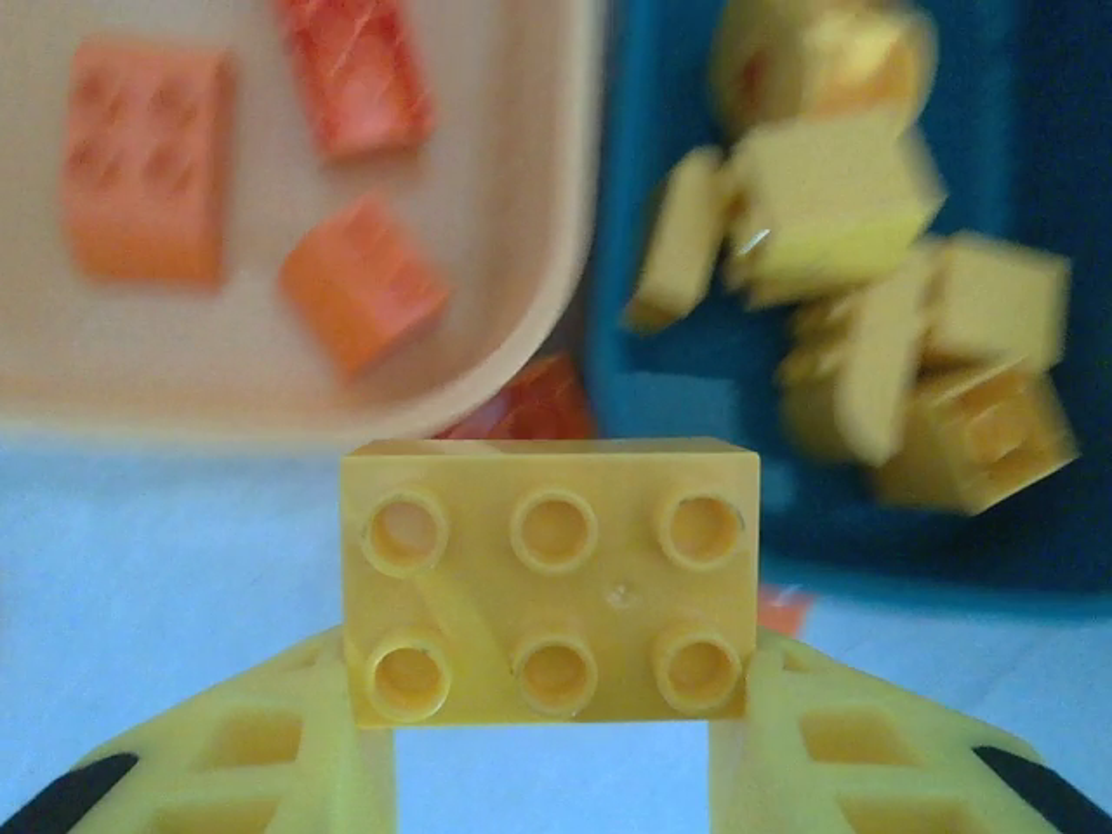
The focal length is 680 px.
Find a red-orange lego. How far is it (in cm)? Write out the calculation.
Location: (360, 79)
Endpoints: (300, 86), (415, 51)
Apparent size = √((415 − 300)² + (86 − 51)²) = 120 px
True size ≈ 3.0 cm
Depth = focal length × true size ÷ apparent size = 680 × 3.0 ÷ 120 = 17.0 cm
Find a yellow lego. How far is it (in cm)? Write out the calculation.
Location: (558, 581)
Endpoints: (345, 584), (755, 581)
Apparent size = √((755 − 345)² + (584 − 581)²) = 410 px
True size ≈ 4.7 cm
Depth = focal length × true size ÷ apparent size = 680 × 4.7 ÷ 410 = 7.8 cm
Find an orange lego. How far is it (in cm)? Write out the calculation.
Location: (148, 134)
Endpoints: (137, 281), (153, 43)
Apparent size = √((153 − 137)² + (281 − 43)²) = 239 px
True size ≈ 5.8 cm
Depth = focal length × true size ÷ apparent size = 680 × 5.8 ÷ 239 = 16.5 cm
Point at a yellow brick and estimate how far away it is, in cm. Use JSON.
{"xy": [998, 308], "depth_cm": 18.8}
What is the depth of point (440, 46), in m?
0.197
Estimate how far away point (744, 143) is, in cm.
16.9
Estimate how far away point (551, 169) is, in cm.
14.2
